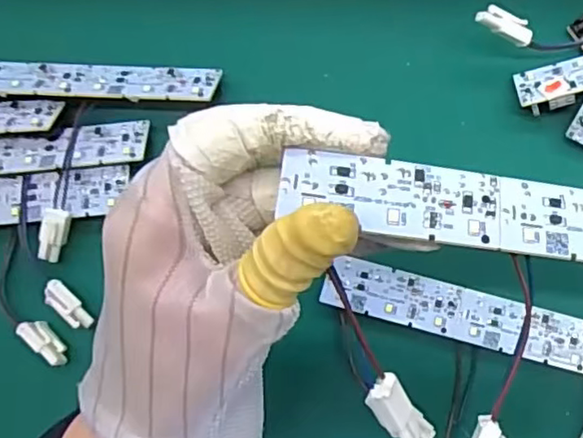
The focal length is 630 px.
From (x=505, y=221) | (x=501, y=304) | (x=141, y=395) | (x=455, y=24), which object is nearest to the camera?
(x=505, y=221)

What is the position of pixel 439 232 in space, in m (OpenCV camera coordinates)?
(0.043, 0.004, 0.174)

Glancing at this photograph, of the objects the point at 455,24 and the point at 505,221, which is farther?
the point at 455,24

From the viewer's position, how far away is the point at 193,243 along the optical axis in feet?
0.621

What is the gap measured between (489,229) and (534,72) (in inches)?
5.95

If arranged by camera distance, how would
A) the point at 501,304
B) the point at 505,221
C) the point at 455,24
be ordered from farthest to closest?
the point at 455,24 → the point at 501,304 → the point at 505,221

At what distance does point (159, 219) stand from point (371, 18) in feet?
0.626

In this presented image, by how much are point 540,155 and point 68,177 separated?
22.8 cm

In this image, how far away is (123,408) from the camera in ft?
0.678

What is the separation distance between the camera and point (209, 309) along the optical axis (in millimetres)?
182

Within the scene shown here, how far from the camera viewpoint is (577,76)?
0.276 meters

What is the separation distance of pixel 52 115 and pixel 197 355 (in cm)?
19.5

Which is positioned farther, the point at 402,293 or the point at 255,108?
the point at 402,293

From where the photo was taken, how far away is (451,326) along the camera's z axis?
11.01 inches

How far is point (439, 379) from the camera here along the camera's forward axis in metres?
0.285

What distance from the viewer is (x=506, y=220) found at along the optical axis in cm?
17.6

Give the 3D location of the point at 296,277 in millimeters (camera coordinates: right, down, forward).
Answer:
(2, 16, 174)

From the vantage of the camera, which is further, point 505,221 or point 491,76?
point 491,76

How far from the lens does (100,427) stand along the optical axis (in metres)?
0.212

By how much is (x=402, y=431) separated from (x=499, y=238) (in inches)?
2.77

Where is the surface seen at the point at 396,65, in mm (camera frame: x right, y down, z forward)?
(54, -76, 314)

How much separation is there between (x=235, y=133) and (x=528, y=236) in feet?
0.290

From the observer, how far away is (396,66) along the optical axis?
1.029ft
